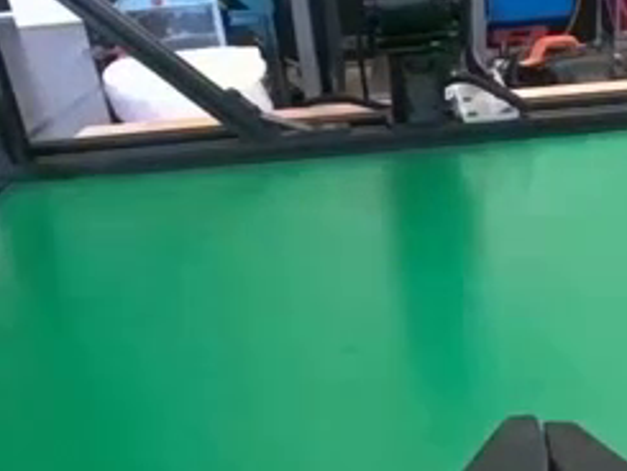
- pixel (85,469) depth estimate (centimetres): 36
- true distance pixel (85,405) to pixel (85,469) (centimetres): 5
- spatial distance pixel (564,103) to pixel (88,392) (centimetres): 52
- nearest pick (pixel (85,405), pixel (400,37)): pixel (85,405)
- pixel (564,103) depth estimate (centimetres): 75
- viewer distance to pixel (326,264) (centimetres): 52
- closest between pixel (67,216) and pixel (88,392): pixel (88,392)
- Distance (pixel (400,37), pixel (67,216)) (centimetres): 30
